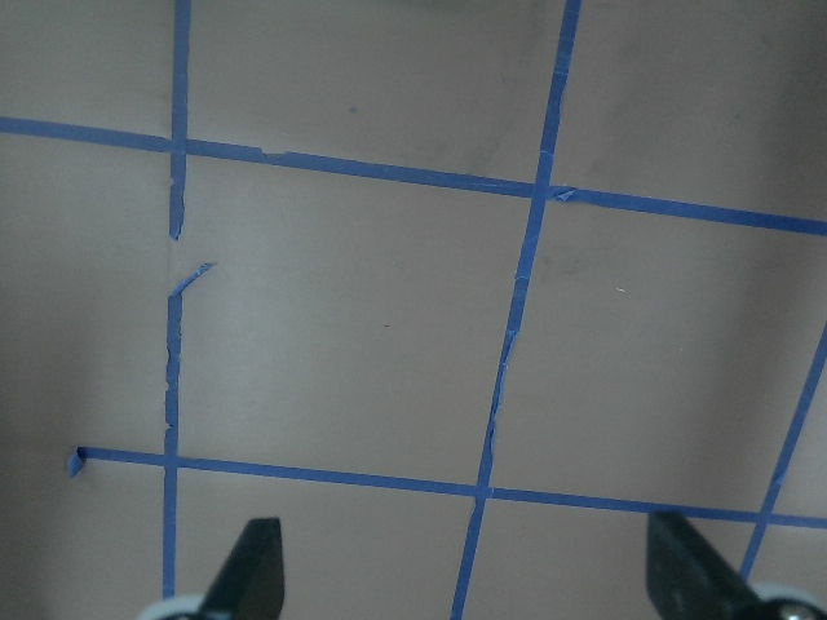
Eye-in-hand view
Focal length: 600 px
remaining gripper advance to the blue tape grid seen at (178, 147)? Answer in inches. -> Close to 9.7 in.
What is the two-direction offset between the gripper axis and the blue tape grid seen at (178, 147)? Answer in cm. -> The gripper should go 16.9 cm left and 14.0 cm up.
